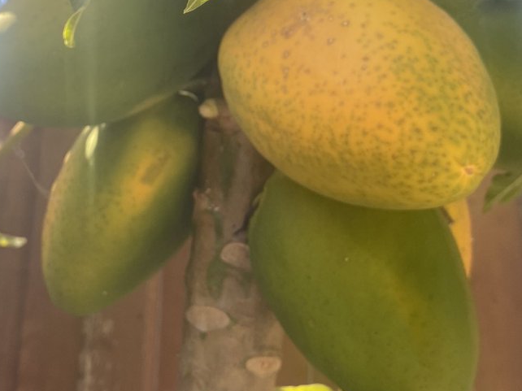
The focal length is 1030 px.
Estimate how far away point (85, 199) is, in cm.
74.5
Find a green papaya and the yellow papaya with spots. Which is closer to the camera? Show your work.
Green papaya: at (103, 49), depth: about 65.1 cm
Yellow papaya with spots: at (361, 89), depth: about 54.2 cm
Compare the depths: 54.2 < 65.1
Answer: yellow papaya with spots
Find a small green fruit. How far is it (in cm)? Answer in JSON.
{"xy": [370, 299], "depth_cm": 62.2}
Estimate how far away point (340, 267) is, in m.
0.627
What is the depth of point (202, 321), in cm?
70.0
